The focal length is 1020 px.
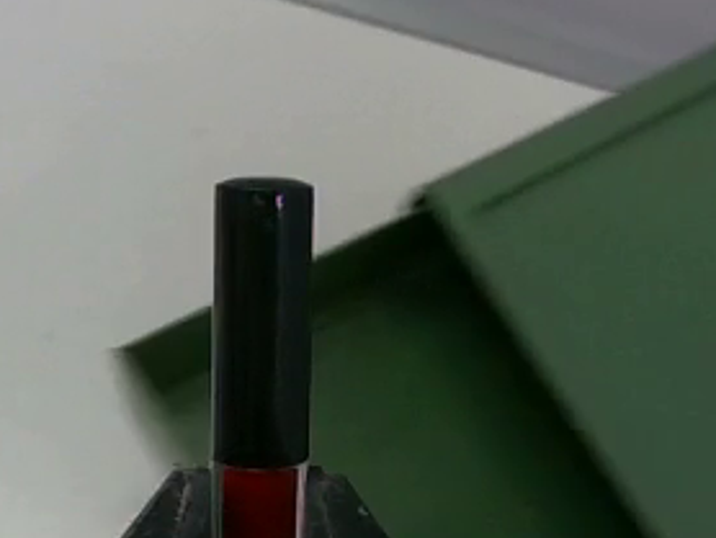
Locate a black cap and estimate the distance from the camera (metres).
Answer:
[263, 335], 0.129 metres

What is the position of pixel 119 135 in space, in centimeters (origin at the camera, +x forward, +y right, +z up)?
(50.2, -11.9, 6.6)

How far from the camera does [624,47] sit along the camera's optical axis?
0.595 m

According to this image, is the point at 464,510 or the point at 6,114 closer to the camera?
the point at 464,510

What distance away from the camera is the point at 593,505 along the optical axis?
31.9 cm

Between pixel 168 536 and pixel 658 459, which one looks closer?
pixel 168 536

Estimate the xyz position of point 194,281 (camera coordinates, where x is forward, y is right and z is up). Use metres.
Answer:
(0.483, -0.079, -0.007)

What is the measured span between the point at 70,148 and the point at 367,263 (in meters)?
0.240

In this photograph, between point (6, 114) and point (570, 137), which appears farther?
point (6, 114)

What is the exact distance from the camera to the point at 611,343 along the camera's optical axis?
0.275 metres

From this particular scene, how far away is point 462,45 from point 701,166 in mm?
292

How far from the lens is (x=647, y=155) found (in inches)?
11.82

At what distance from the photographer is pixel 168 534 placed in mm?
108

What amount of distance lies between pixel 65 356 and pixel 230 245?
1.138 ft

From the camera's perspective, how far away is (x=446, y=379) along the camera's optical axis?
12.90 inches

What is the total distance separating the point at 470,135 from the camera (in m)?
0.551

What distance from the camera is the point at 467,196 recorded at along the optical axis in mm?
279

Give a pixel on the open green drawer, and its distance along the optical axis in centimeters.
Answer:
[472,451], 32.1 centimeters

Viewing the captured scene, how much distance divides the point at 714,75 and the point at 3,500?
1.053 ft
